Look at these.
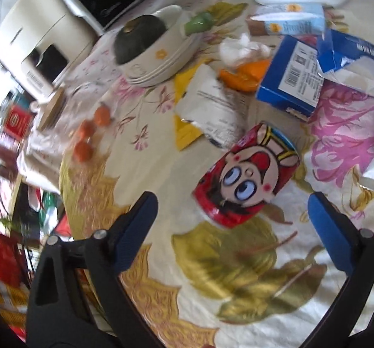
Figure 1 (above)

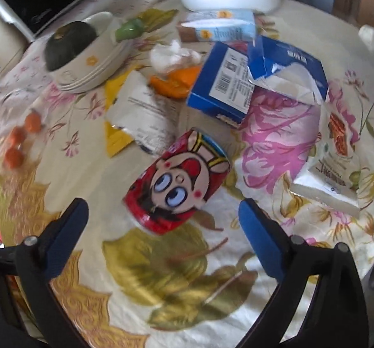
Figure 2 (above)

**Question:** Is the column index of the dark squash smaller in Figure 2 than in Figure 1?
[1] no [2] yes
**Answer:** [2] yes

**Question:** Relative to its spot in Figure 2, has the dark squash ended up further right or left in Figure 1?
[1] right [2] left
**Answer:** [1] right

